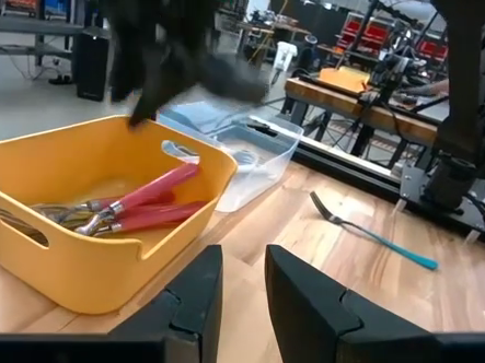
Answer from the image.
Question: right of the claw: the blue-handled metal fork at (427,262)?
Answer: yes

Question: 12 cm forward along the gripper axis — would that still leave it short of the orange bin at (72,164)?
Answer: yes

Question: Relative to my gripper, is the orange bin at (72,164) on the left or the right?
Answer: left

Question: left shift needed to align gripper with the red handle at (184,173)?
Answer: yes

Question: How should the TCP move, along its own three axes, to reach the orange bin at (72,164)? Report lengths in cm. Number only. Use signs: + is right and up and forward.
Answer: (-14.4, -2.7, 22.7)

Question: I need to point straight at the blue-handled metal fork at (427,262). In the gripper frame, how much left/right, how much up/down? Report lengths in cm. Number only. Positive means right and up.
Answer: (24.6, -16.2)

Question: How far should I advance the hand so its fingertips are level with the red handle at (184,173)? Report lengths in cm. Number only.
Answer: 25.9

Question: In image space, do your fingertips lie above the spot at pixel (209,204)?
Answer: no

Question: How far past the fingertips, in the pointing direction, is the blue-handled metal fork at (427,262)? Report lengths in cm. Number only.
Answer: 27.8

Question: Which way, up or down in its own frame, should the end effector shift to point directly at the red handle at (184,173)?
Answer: down

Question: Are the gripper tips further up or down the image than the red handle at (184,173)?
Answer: down

